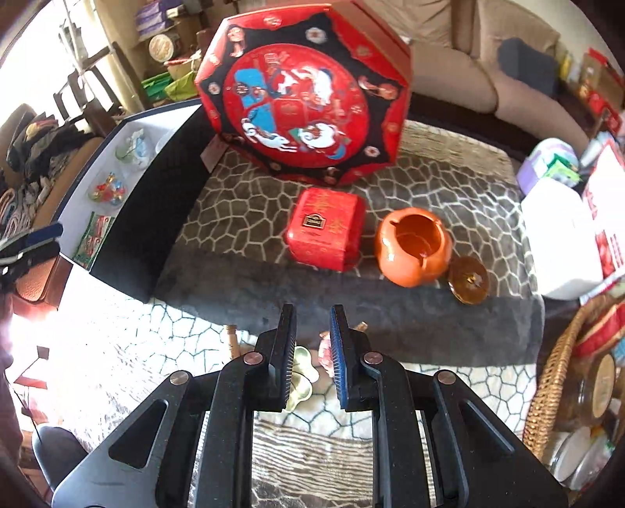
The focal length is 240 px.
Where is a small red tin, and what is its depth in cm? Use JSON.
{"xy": [326, 238], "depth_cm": 23.6}
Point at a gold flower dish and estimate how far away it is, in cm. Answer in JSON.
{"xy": [301, 359], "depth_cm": 23.9}
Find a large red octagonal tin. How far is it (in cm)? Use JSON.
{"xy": [305, 94], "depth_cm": 20.9}
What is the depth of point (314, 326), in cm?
25.6
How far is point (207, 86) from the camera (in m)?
0.22
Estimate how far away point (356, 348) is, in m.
0.09
